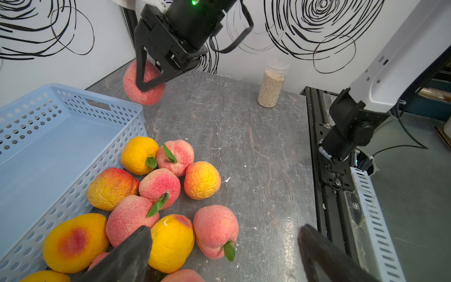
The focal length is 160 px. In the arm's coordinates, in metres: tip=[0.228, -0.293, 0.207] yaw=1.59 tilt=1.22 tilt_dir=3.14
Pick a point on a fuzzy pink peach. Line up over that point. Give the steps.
Fuzzy pink peach: at (127, 217)
Where the gripper would land: (214, 272)
Gap right in the picture ≈ -0.124 m
Gap up in the picture ≈ 0.048 m
Picture right, in the arm's axes = (cos(yaw), sin(yaw)) = (cos(1.59), sin(1.59)) = (-0.019, 1.000)
Picture up, in the arm's axes = (-sin(yaw), cos(yaw)) = (-1.000, -0.019)
Move = gap right × picture right + gap up × picture up = -0.124 × (-0.019, 1.000) + 0.048 × (-1.000, -0.019) = (-0.046, -0.125) m
Goal = tip + move = (0.228, -0.293) + (-0.046, -0.125) = (0.182, -0.418) m
Length of the move = √((-0.046)² + (-0.125)²) = 0.133 m
Lined up before moving (within 0.02 m)? 0.133 ≥ 0.02, so no
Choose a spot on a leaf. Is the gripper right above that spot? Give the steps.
Leaf: at (229, 250)
Where the gripper would land: (214, 272)
Gap right in the picture ≈ 0.016 m
Gap up in the picture ≈ 0.016 m
Picture right, in the arm's axes = (cos(yaw), sin(yaw)) = (cos(1.59), sin(1.59)) = (-0.019, 1.000)
Picture up, in the arm's axes = (-sin(yaw), cos(yaw)) = (-1.000, -0.019)
Move = gap right × picture right + gap up × picture up = 0.016 × (-0.019, 1.000) + 0.016 × (-1.000, -0.019) = (-0.016, 0.016) m
Goal = tip + move = (0.228, -0.293) + (-0.016, 0.016) = (0.212, -0.277) m
Length of the move = √((-0.016)² + 0.016²) = 0.023 m
Lined up (within 0.02 m)? 0.023 ≥ 0.02, so no
